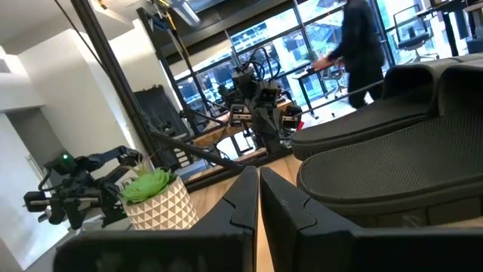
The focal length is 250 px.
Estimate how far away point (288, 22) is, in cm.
400.1
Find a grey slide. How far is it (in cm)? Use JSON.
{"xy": [406, 106], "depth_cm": 23.9}
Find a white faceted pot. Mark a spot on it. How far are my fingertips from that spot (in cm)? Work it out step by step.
Where the fingertips would meet: at (264, 178), depth ≈ 10.9 cm
White faceted pot: at (167, 211), depth ≈ 49.5 cm
Forward = object depth - fingertip depth = 49.5 - 10.9 = 38.6 cm
Right of the fingertips ≈ -15.6 cm
Down from the fingertips ≈ 13.4 cm
Straight-line distance = sqrt(forward^2 + right^2 + down^2) = sqrt(38.6^2 + (-15.6)^2 + 13.4^2) = 43.7 cm
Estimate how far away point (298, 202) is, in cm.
7.2
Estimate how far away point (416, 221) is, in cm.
14.0
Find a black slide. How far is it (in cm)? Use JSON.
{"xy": [400, 180], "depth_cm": 15.0}
